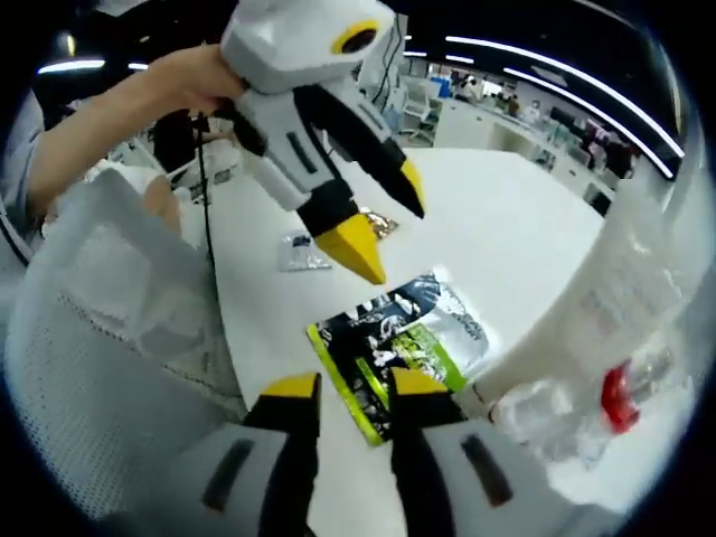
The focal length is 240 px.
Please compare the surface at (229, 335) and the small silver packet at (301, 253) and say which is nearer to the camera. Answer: The surface at (229, 335)
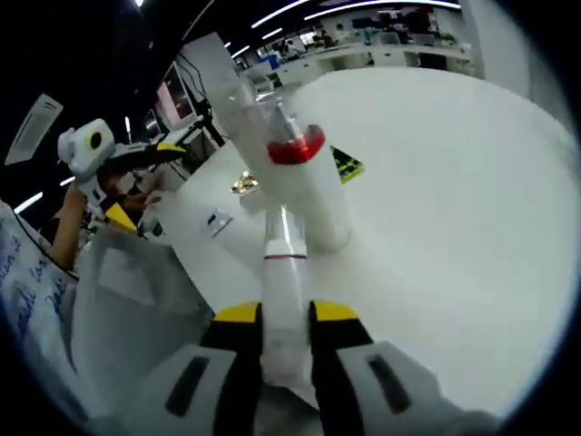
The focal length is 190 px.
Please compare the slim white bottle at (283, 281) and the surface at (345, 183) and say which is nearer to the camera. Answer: The slim white bottle at (283, 281)
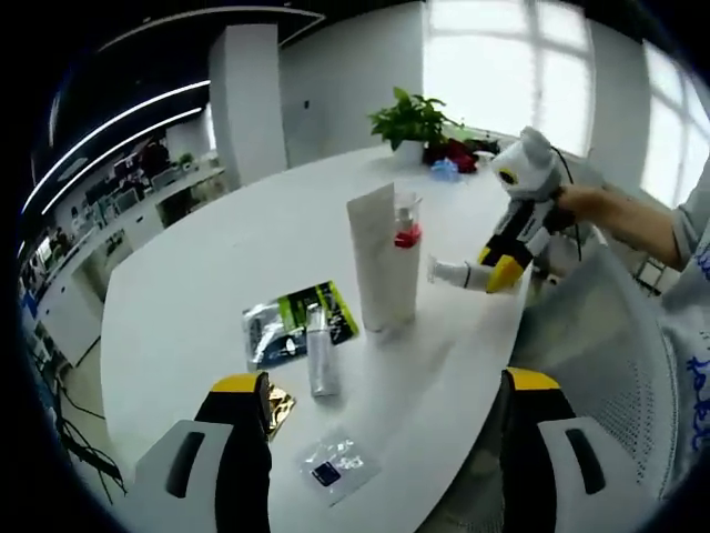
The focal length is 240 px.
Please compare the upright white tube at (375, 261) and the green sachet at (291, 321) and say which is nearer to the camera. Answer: The upright white tube
